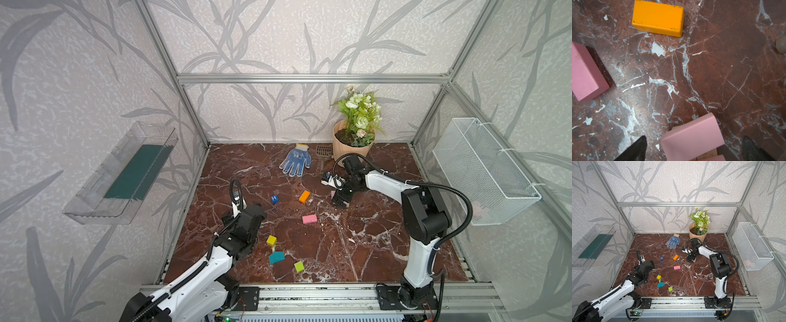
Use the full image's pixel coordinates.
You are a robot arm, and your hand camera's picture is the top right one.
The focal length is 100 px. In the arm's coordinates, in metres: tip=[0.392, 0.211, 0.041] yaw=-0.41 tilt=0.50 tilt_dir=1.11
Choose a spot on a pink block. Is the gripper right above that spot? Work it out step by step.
Pink block: pixel (580, 70)
Where the gripper would land: (692, 137)
Offset right in the picture ~ -0.127 m
Offset up in the picture ~ 0.067 m
Picture right, in the arm's axes = (cos(yaw), sin(yaw)) = (cos(-0.41), sin(-0.41)) = (0.917, -0.399)
Picture up, in the arm's axes = (-sin(yaw), cos(yaw)) = (0.399, 0.917)
Move = offset right * picture right + offset up * picture up = -0.127 * (0.917, -0.399) + 0.067 * (0.399, 0.917) = (-0.090, 0.112) m
New position = tip + move = (0.392, 0.211) + (-0.090, 0.112) = (0.302, 0.323) m
Length of the move = sqrt((-0.090)**2 + 0.112**2) = 0.144 m
Lined up (within 0.02 m)? 0.144 >= 0.02, so no
